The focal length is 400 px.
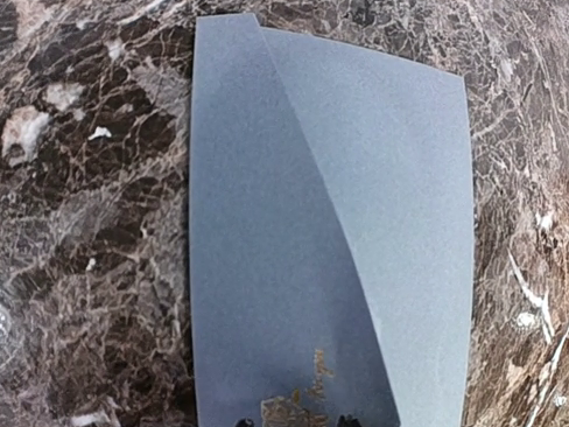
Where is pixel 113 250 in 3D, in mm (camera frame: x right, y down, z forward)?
(-46, 10, 101)

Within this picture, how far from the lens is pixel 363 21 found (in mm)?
135

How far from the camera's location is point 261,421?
0.112 meters

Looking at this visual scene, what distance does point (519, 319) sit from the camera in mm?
166

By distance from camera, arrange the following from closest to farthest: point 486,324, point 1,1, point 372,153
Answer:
point 1,1
point 372,153
point 486,324

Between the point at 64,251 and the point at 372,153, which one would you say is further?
the point at 372,153

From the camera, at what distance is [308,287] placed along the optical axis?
0.392 ft

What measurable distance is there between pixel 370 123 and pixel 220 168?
0.055 m

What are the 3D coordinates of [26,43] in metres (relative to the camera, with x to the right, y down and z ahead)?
(-0.074, -0.049, 0.091)

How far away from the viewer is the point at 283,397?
0.115 meters

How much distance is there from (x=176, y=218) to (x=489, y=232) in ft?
0.418

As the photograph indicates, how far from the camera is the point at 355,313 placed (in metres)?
0.125

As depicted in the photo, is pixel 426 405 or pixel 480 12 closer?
pixel 426 405

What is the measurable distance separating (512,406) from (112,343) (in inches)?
7.41

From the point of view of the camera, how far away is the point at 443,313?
145 mm

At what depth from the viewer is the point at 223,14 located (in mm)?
114

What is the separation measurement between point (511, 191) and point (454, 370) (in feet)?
0.276

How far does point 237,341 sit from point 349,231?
0.161ft

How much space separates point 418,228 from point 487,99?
0.074 m

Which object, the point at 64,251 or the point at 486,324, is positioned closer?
the point at 64,251

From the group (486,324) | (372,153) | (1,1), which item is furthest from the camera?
(486,324)

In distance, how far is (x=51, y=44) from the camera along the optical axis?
0.310ft

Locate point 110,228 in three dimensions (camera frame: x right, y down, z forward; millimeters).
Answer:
(-47, 4, 101)
